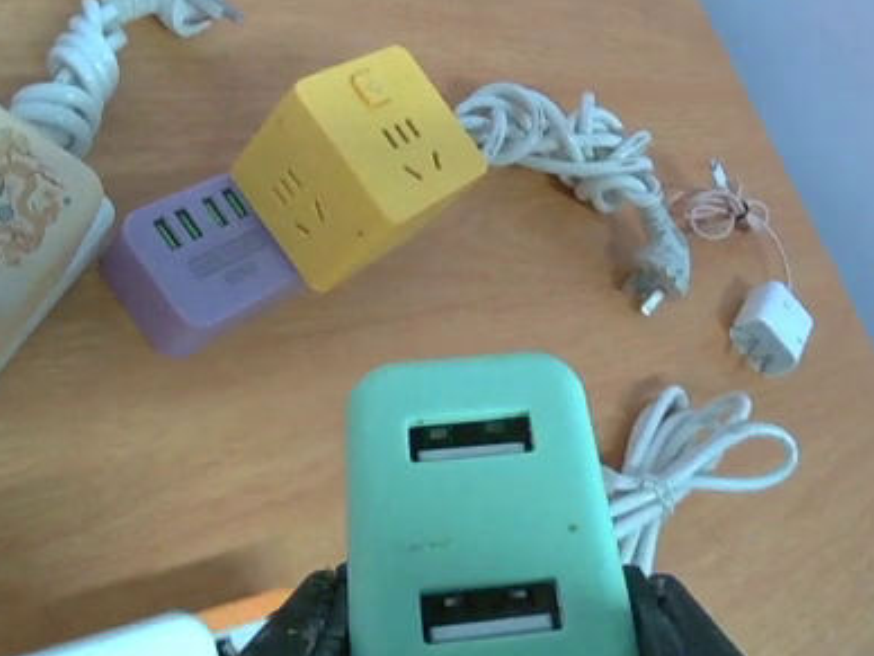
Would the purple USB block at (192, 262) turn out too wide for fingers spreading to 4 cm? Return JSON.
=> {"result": true}
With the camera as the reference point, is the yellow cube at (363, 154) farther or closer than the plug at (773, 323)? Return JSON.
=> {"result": "closer"}
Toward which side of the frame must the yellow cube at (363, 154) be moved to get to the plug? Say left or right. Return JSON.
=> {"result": "right"}
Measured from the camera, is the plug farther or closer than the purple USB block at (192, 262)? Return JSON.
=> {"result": "farther"}
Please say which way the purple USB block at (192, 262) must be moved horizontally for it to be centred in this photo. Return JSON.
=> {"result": "right"}
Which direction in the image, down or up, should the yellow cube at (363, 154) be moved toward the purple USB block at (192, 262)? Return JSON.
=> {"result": "down"}
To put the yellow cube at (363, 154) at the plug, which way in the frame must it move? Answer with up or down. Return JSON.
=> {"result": "down"}
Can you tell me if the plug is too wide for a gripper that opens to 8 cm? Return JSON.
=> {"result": false}
